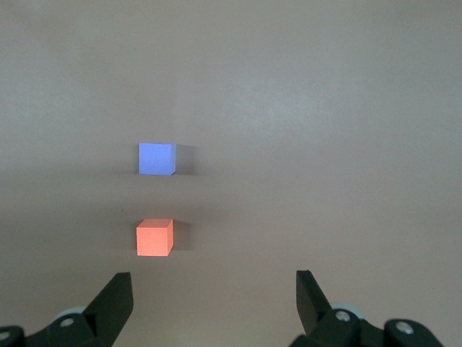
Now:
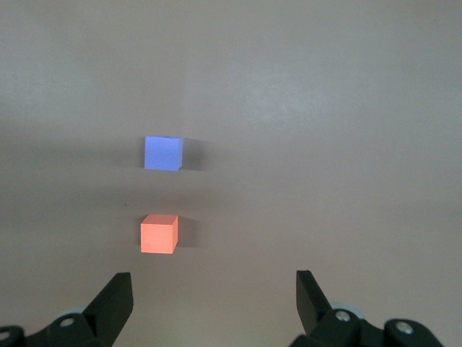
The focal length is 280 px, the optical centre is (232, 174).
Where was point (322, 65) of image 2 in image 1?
[305, 71]
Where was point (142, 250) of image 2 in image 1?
[138, 253]
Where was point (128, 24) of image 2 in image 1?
[121, 39]
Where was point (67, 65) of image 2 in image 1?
[65, 79]
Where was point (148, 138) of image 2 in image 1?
[142, 145]
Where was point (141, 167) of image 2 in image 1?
[136, 173]
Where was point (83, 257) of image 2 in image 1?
[81, 263]
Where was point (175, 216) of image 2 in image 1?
[170, 220]
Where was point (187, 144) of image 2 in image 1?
[180, 150]
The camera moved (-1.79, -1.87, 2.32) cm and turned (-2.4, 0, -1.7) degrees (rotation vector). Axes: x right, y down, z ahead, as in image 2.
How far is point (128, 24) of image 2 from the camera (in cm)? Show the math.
Same point in image 1: (121, 39)
Lens distortion: small
Corrected for the turn = (121, 39) rotated by (2.4, 0, 1.7) degrees = (123, 21)
Disparity in x = 123 - 128 = -5 px, too small to triangulate
Depth by eye ≈ 52.2 cm
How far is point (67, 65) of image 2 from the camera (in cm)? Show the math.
Same point in image 1: (65, 79)
Lens distortion: small
Corrected for the turn = (65, 79) rotated by (2.4, 0, 1.7) degrees = (65, 61)
Disparity in y = 61 - 65 = -4 px, too small to triangulate
Depth by eye ≈ 53.5 cm
